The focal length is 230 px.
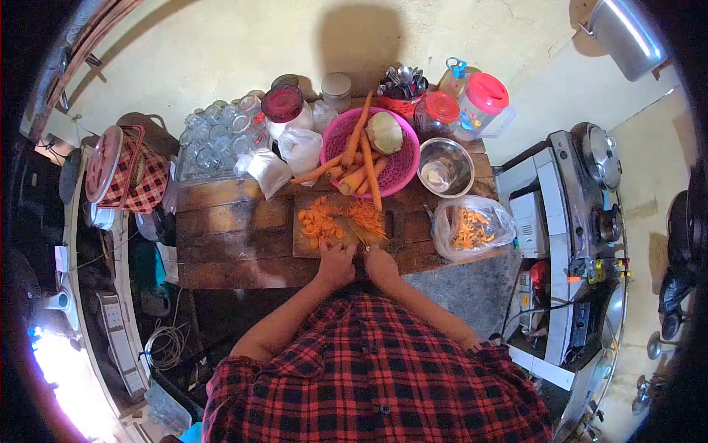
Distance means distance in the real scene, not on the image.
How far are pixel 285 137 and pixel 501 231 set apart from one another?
0.675 meters

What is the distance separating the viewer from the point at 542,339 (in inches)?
40.94

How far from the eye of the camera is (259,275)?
59.2cm

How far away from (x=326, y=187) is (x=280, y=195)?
140 millimetres

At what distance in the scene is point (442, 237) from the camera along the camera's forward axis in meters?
0.568

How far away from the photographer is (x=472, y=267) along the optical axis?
1.449 m

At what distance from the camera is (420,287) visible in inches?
54.65

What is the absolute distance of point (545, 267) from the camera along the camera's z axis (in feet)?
3.876

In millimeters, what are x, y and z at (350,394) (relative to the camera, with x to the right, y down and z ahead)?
(-8, 170, 168)

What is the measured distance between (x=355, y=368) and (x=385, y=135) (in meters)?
0.518

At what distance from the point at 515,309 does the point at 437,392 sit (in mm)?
1812

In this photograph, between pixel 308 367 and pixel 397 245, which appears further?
pixel 397 245

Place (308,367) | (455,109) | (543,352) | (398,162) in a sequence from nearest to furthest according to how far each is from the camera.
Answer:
(308,367) < (455,109) < (398,162) < (543,352)

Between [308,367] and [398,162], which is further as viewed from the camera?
[398,162]

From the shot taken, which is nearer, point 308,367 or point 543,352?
point 308,367

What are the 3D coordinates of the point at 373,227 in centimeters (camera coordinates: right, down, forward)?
(3.9, 3.0, 59.9)

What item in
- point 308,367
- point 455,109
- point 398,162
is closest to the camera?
point 308,367

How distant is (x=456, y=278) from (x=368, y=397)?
1434 millimetres

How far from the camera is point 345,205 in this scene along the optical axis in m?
0.618

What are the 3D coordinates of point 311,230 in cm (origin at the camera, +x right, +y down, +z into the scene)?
(-12.3, 3.8, 58.8)

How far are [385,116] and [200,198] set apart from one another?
637mm

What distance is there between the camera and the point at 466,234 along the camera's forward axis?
62.9 cm

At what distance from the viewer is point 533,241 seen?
4.286 ft
